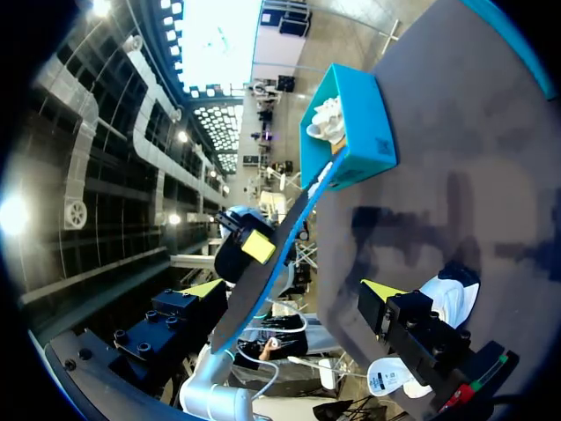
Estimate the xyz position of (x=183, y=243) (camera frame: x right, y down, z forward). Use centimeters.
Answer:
(-390.7, 128.8, 665.6)

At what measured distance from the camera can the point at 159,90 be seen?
13.175ft

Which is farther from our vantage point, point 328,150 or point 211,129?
point 211,129

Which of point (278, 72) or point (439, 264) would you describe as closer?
point (439, 264)

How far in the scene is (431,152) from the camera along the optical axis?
26.3 centimetres

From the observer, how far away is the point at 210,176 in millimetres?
7273

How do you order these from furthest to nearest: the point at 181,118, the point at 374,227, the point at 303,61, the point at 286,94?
the point at 181,118
the point at 286,94
the point at 303,61
the point at 374,227

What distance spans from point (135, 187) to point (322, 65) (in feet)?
18.177

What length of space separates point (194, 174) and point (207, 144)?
1.433 metres

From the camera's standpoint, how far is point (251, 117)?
677.0 cm

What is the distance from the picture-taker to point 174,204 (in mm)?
6227

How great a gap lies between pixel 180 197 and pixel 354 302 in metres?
7.354

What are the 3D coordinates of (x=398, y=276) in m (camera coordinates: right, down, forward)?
(0.277, 0.155, 0.355)

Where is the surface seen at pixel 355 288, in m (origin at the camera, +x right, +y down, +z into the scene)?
(0.249, 0.262, 0.549)

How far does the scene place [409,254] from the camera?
0.328m

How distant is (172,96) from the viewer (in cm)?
479.8

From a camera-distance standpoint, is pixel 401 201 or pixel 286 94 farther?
pixel 286 94

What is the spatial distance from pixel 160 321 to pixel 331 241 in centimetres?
75.8

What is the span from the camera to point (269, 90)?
5.783m

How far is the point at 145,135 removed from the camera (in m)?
4.126

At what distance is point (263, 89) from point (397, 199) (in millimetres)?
7210

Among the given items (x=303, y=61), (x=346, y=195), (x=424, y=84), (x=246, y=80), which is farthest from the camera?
(x=303, y=61)

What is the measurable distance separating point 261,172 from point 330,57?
4.961 metres
